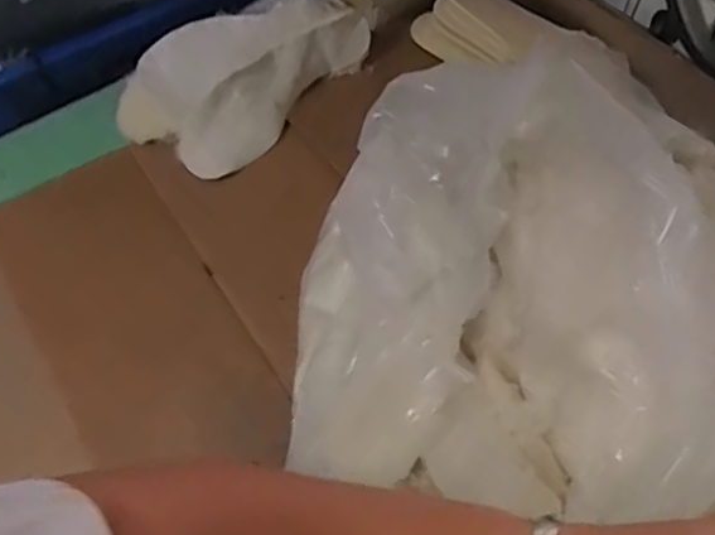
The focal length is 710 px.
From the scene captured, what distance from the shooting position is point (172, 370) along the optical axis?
1.426m

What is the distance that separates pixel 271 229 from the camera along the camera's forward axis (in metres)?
0.925

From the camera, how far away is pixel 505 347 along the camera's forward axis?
1.890ft

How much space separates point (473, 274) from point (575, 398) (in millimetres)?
123

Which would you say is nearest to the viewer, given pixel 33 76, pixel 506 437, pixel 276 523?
pixel 276 523

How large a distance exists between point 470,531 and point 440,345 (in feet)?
0.798

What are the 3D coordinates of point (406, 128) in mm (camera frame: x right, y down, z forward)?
(33, -93, 474)

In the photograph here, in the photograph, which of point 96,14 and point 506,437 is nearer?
point 506,437

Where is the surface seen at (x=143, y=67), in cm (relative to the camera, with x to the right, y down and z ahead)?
(-24.6, -23.0, 81.4)

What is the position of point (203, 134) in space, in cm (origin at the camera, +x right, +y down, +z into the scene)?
(-17.4, -15.0, 80.2)

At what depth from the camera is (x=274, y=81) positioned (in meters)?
0.832

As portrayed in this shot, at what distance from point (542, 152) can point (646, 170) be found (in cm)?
8.3

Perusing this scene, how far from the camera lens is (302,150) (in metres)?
0.890

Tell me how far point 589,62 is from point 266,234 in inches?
20.55

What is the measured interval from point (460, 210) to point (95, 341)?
986 millimetres

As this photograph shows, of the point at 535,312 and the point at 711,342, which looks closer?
the point at 711,342

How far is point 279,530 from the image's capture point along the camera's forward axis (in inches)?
11.82

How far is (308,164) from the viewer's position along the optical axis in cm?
90.5

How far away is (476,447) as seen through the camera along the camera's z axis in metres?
0.537

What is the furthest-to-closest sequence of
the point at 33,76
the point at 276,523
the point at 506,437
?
the point at 33,76 > the point at 506,437 > the point at 276,523

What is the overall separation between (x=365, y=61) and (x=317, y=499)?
0.693 meters

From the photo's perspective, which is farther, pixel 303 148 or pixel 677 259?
pixel 303 148

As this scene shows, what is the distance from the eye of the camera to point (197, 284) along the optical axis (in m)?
1.267
